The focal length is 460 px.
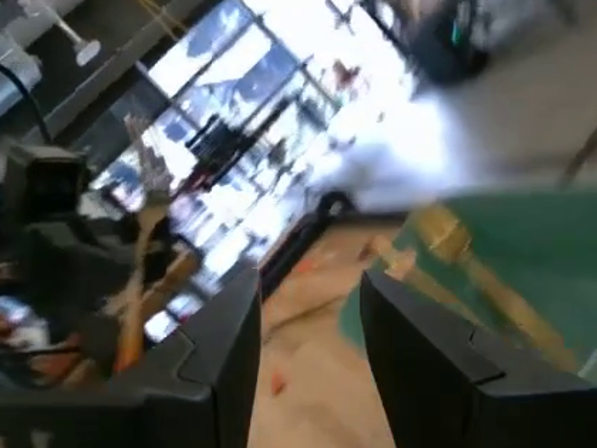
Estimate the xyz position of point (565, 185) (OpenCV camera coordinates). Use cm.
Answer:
(15.7, -2.3, 28.0)

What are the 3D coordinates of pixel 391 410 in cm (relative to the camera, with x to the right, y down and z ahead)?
(1.8, 3.6, 9.0)

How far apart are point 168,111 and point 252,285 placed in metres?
3.917

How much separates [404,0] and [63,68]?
2670 millimetres

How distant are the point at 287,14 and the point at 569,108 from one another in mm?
2445

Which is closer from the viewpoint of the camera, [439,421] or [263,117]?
[439,421]

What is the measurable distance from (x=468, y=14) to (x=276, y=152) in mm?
1758

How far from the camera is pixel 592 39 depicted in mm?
2536

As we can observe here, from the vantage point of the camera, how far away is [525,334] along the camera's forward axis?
1.058 ft

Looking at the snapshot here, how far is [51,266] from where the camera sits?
11.40 inches

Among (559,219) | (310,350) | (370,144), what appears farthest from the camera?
(370,144)

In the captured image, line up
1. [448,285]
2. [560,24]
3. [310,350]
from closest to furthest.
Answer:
[448,285]
[310,350]
[560,24]

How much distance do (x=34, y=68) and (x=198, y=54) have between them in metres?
1.280

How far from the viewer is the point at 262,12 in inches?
150.26

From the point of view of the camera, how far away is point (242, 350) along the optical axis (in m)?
0.071

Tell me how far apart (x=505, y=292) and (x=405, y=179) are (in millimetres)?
2830

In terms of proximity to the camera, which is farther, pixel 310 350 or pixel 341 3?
pixel 341 3

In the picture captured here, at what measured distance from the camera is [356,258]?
623 millimetres

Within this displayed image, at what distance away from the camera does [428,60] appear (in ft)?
11.615

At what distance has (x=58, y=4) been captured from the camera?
3351 mm

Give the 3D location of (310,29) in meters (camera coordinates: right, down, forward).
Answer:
(0.100, -1.645, 3.898)

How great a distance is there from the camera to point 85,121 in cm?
362.1

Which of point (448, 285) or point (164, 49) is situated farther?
point (164, 49)
